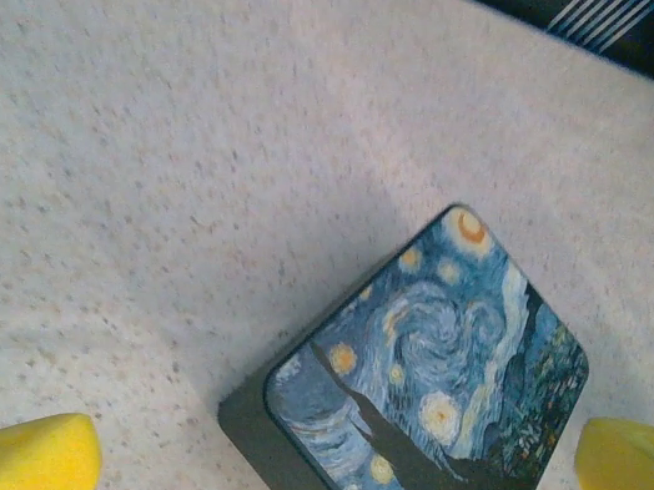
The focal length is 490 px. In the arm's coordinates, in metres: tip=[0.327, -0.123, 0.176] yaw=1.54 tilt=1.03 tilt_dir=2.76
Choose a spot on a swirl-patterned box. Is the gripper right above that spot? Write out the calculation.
Swirl-patterned box: at (402, 429)
Spot straight below the gripper: (161, 476)
Gap right in the picture ≈ 0.083 m
Gap up in the picture ≈ 0.019 m
Picture right, in the arm's axes = (cos(yaw), sin(yaw)) = (cos(1.54), sin(1.54)) = (0.031, 1.000)
Picture up, in the arm's axes = (-sin(yaw), cos(yaw)) = (-1.000, 0.031)
Move = gap right × picture right + gap up × picture up = 0.083 × (0.031, 1.000) + 0.019 × (-1.000, 0.031) = (-0.016, 0.084) m
Target = tip + move = (0.327, -0.123) + (-0.016, 0.084) = (0.311, -0.039) m
Distance to move = √((-0.016)² + 0.084²) = 0.086 m
Lined up (within 0.02 m)? 0.086 ≥ 0.02, so no
